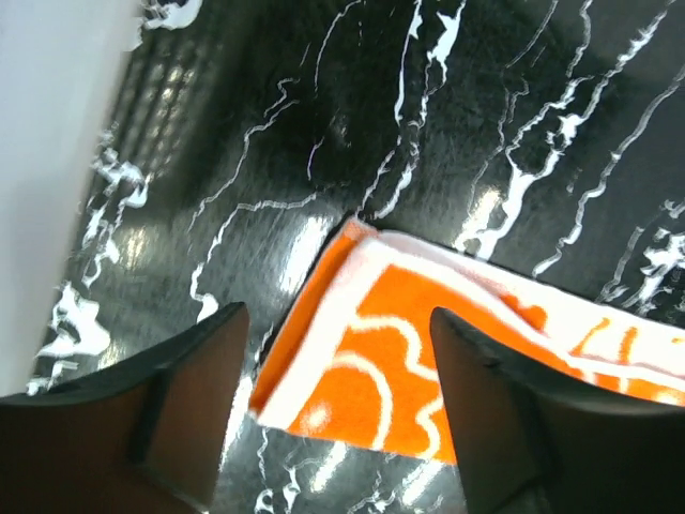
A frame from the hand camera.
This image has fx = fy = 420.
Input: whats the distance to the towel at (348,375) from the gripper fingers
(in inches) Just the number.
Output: 2.7
